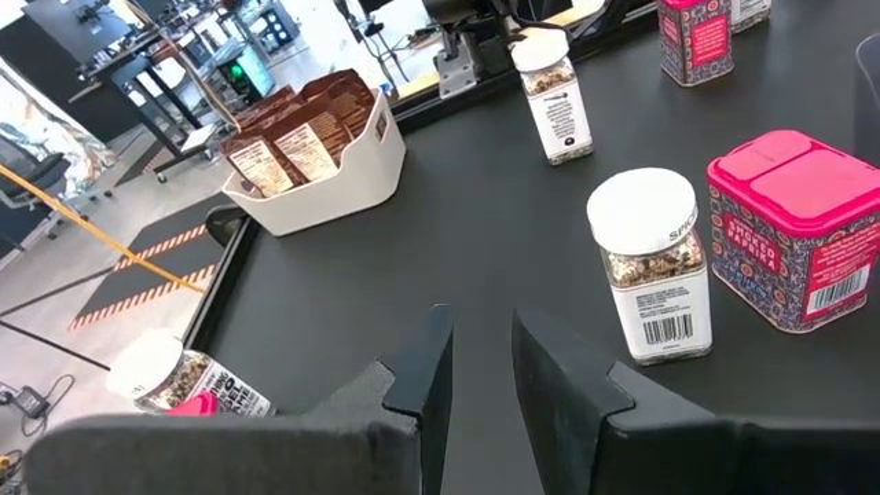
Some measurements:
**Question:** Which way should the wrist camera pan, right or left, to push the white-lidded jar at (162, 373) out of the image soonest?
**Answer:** right

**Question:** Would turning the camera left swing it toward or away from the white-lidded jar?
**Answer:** toward

